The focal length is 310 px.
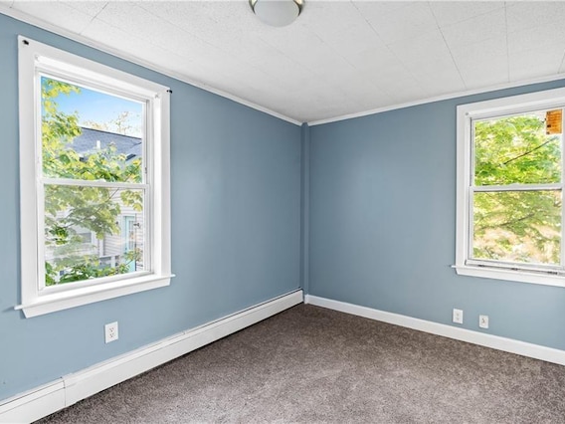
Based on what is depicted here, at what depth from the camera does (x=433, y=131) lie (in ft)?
10.3

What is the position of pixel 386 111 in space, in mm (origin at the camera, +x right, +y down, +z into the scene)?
(1172, -1124, 3446)

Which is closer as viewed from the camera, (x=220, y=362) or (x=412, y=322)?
(x=220, y=362)

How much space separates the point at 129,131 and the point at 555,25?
301cm

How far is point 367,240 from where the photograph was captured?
365 centimetres

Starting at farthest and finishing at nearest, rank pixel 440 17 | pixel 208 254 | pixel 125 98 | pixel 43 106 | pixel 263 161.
pixel 263 161 > pixel 208 254 > pixel 125 98 > pixel 43 106 > pixel 440 17

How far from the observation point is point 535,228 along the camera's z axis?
268cm

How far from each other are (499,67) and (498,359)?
242cm

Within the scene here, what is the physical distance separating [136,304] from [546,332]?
340cm

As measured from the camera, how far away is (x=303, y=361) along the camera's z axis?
262cm

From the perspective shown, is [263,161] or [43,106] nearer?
[43,106]

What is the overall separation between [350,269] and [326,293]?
490 millimetres

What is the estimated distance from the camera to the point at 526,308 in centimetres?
265

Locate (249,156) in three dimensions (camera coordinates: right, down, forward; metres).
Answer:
(-0.36, -0.61, 3.41)

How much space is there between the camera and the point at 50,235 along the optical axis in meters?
2.11

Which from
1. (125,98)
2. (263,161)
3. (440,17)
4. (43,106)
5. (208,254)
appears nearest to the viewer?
(440,17)

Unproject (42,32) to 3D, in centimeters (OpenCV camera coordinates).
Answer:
(-148, -111, 196)

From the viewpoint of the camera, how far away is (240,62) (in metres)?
2.40

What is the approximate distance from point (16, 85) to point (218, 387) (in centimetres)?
232

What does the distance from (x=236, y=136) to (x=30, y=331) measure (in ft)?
7.41

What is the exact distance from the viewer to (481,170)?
294 cm

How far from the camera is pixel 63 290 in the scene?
2.17 m
